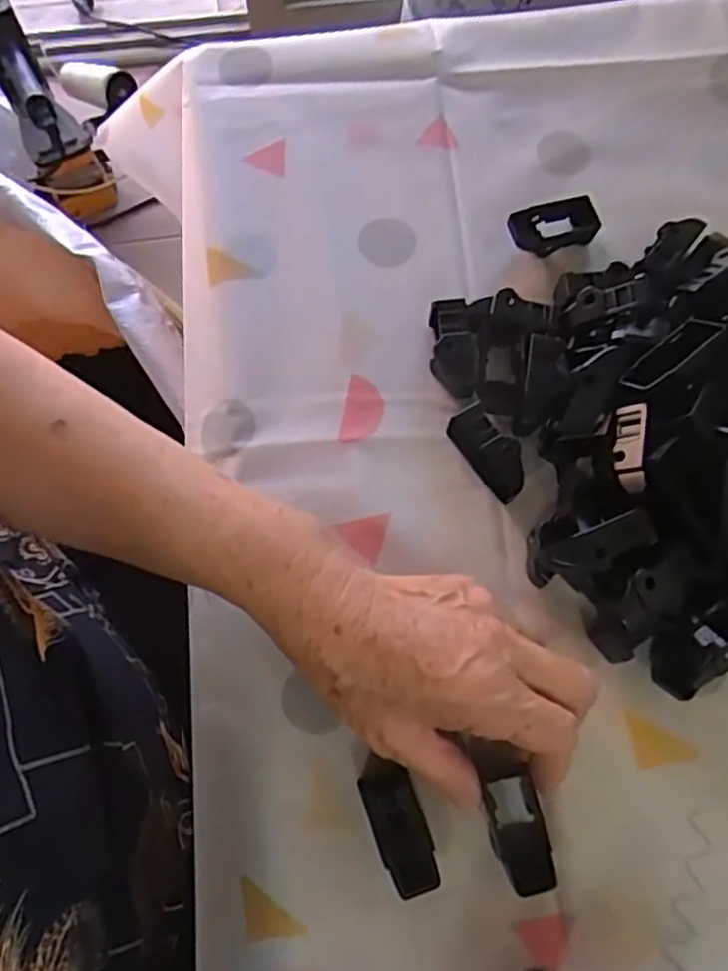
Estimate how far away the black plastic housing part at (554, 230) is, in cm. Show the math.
Edges: (512, 241), (598, 215)
Real span: about 5.0 cm
Span in the image = sqrt((598 - 512)^2 + (241 - 215)^2) = 90 px
Focal length: about 710 px
Distance from the camera = focal length * real span / span in the image = 710 * 5.0 / 90 = 39.4 cm
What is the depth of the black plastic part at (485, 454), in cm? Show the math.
Edges: (460, 411), (521, 490)
Real span: about 5.0 cm
Span in the image = sqrt((521 - 460)^2 + (490 - 411)^2) = 100 px
Distance from the camera = focal length * real span / span in the image = 710 * 5.0 / 100 = 35.5 cm
